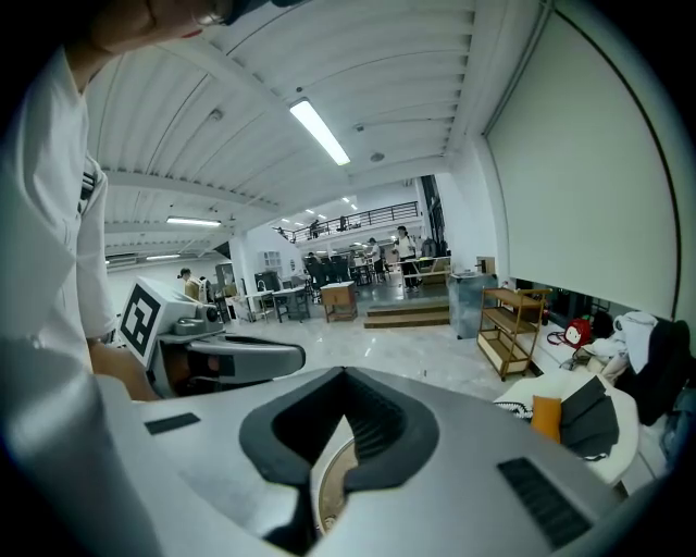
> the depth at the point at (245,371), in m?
Around 0.119 m.
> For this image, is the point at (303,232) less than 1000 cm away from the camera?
Yep.
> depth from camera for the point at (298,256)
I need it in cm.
Around 529.7 cm.
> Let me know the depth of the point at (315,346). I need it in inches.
Around 90.7 in.
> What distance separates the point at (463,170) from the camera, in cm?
Around 186.3 cm.
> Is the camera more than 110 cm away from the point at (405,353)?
Yep.
